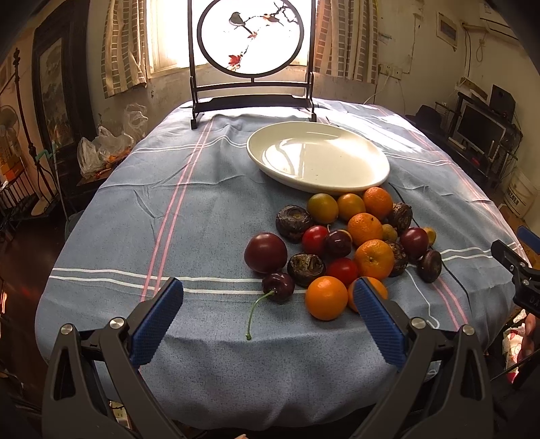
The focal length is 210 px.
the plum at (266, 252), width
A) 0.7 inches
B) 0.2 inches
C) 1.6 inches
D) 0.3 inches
C) 1.6 inches
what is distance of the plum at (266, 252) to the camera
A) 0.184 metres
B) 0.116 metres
A) 0.184 metres
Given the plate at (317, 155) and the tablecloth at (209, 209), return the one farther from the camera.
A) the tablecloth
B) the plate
B) the plate
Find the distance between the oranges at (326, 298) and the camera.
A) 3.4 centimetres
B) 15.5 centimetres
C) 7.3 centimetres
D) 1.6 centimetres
B) 15.5 centimetres
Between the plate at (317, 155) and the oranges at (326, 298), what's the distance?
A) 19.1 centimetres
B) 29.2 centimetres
B) 29.2 centimetres
